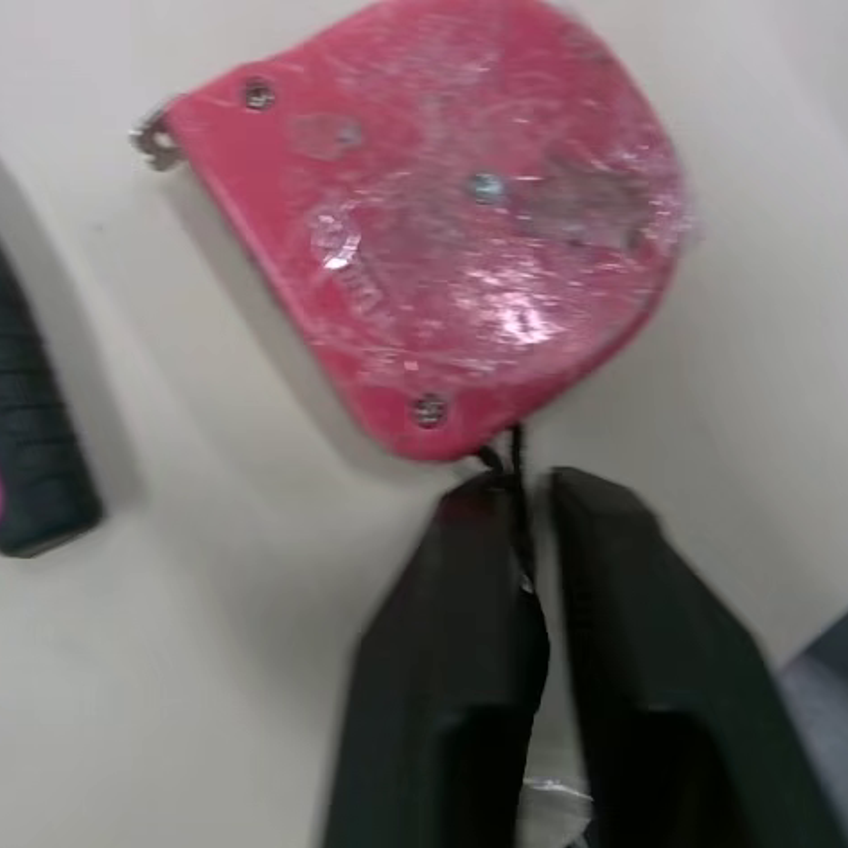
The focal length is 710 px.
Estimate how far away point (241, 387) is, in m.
0.100
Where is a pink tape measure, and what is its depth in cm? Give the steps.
Position in the image: (446, 178)
Opposite edges: (287, 311), (610, 53)
Size in pixels = √((610 - 287)² + (311 - 53)²) = 413 px
Real size ≈ 5.5 cm
Distance from the camera = focal length × real size / size in pixels = 710 × 5.5 / 413 = 9.5 cm
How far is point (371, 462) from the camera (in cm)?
10.1
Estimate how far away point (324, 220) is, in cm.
8.8
